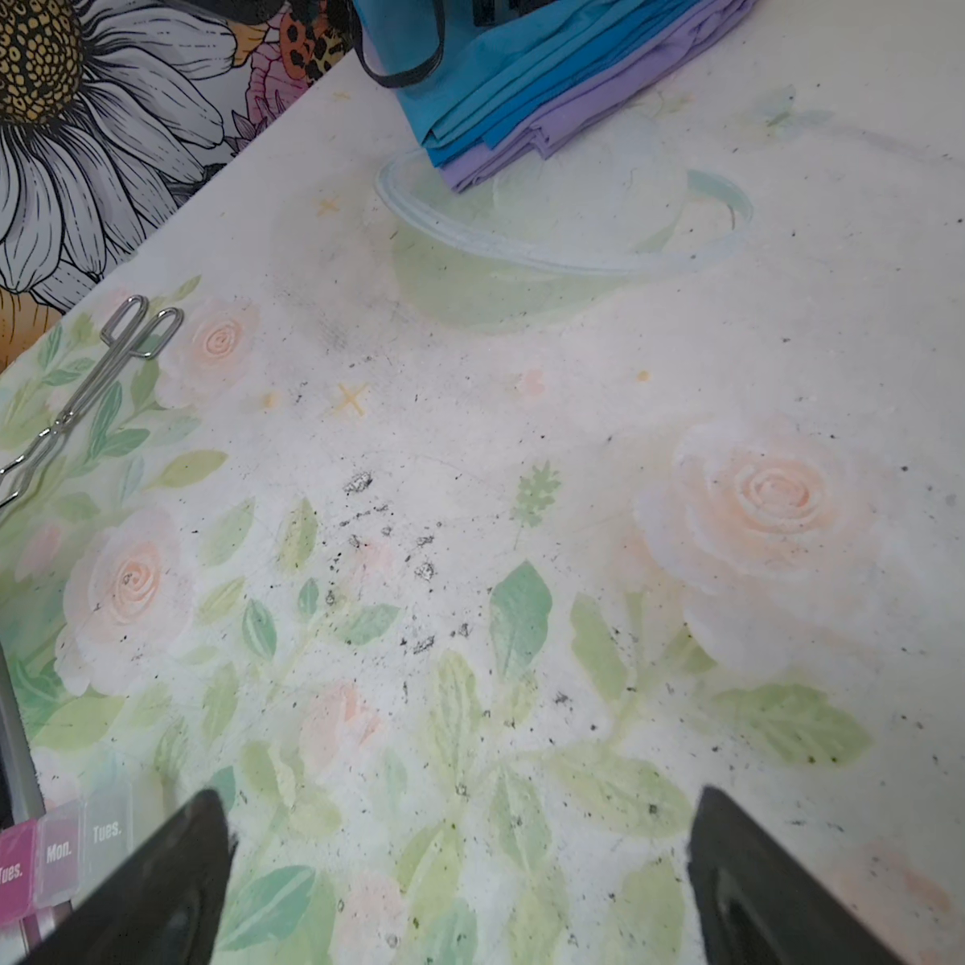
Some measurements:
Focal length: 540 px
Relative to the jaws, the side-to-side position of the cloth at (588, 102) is 91 mm to the right.
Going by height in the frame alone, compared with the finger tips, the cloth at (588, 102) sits higher.
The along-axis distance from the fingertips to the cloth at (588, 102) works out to 370 mm.
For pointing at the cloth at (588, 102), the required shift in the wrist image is up.
